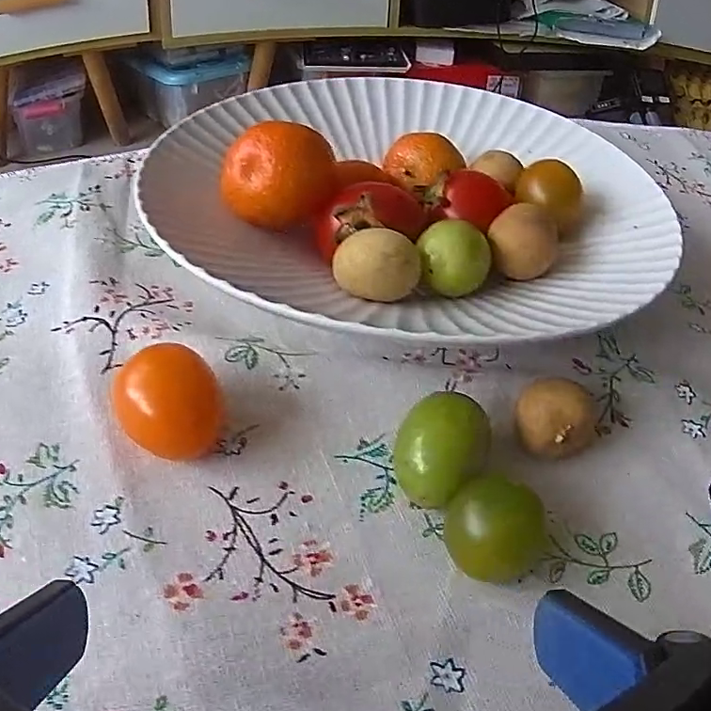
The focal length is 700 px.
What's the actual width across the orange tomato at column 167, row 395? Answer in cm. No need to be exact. It measures about 3 cm.
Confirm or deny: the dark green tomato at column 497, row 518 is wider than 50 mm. No
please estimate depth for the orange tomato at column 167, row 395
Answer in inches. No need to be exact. 8 in.
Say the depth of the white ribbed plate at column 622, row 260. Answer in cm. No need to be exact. 23 cm, roughly.
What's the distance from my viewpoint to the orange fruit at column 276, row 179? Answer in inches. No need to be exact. 9 in.
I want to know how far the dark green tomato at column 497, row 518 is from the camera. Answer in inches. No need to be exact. Approximately 6 in.
